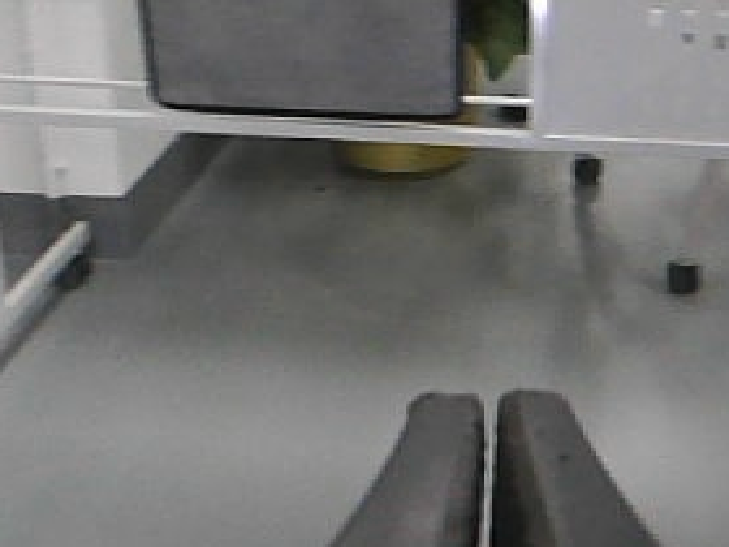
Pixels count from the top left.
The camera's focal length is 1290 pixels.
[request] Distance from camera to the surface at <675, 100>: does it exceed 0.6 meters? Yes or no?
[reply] Yes.
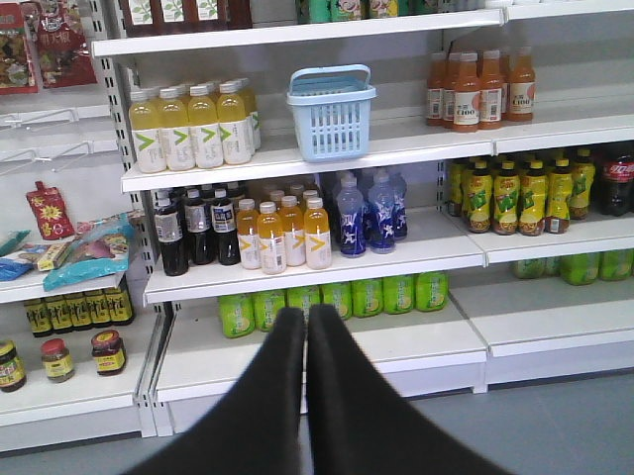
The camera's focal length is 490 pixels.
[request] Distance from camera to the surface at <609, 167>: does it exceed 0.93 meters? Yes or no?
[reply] Yes.
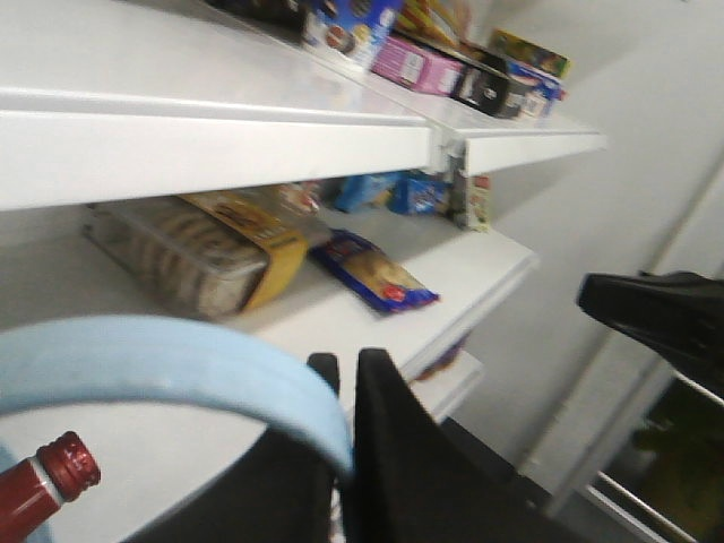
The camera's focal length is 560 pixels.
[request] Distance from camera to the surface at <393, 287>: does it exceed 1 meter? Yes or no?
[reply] No.
